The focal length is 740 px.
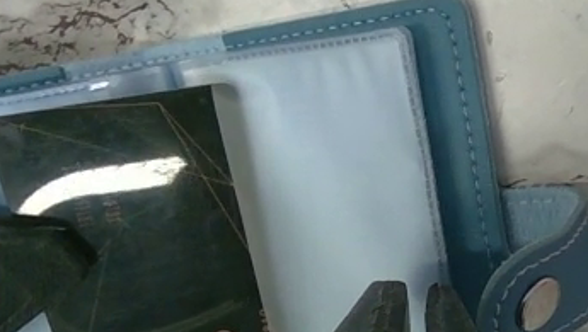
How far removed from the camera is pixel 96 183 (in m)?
0.18

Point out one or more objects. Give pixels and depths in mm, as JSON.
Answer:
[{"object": "snap strap", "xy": [546, 286], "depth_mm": 137}, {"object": "card", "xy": [142, 252], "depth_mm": 180}]

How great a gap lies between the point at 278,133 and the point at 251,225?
22 mm

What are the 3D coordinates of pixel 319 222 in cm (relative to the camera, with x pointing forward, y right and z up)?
(16.4, 0.6, -1.2)

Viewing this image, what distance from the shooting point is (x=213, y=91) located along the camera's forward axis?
16.9 centimetres

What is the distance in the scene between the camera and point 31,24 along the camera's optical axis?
0.676 ft

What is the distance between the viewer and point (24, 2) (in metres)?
0.20

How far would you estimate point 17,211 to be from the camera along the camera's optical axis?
0.18 m

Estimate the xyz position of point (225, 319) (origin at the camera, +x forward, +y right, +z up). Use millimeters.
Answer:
(178, -15, -36)

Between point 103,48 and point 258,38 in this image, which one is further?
point 103,48

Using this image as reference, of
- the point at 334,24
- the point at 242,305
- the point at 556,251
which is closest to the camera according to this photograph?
the point at 556,251

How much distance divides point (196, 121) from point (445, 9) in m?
0.06

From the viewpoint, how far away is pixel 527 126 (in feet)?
0.46

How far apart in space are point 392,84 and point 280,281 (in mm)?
54

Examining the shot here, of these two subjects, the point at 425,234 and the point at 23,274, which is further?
the point at 23,274

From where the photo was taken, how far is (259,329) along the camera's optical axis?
0.580ft

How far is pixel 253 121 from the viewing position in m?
0.17

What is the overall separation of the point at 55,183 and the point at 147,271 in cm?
2.8
